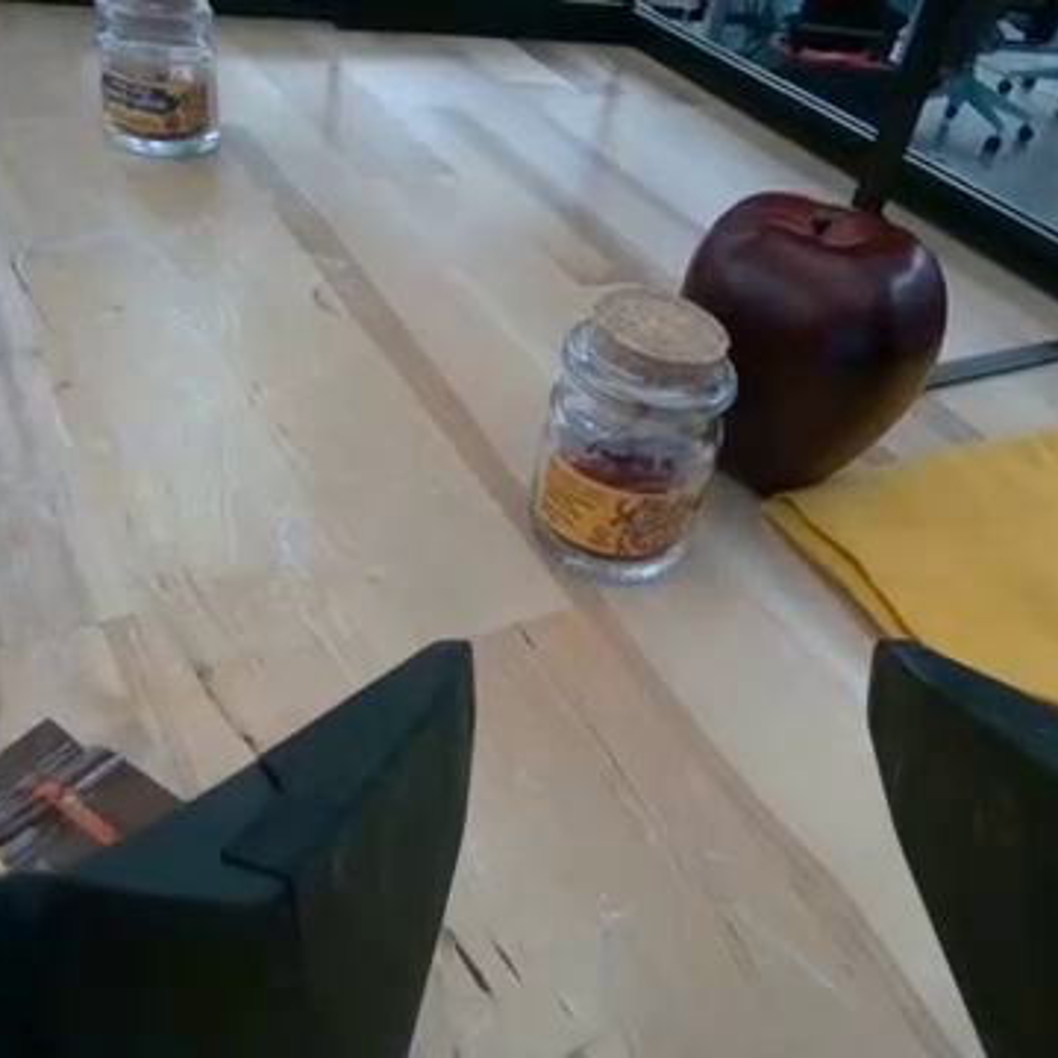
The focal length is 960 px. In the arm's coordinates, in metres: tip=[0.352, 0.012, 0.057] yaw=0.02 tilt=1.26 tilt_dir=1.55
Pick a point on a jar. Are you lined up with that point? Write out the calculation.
Jar: pixel (633, 442)
Where the gripper would land if lowered straight down: (593, 982)
Gap right in the image ≈ 0.002 m
Gap up in the image ≈ 0.097 m
Image right, in the arm's axes = (cos(yaw), sin(yaw)) = (cos(0.02), sin(0.02)) = (1.000, 0.020)
Image up, in the arm's axes = (-sin(yaw), cos(yaw)) = (-0.020, 1.000)
Move = gap right × image right + gap up × image up = 0.002 × (1.000, 0.020) + 0.097 × (-0.020, 1.000) = (0.000, 0.097) m
Goal = tip + move = (0.352, 0.012) + (0.000, 0.097) = (0.352, 0.109) m
Length of the move = √(0.000² + 0.097²) = 0.097 m
Lined up (within 0.02 m)? 0.097 ≥ 0.02, so no
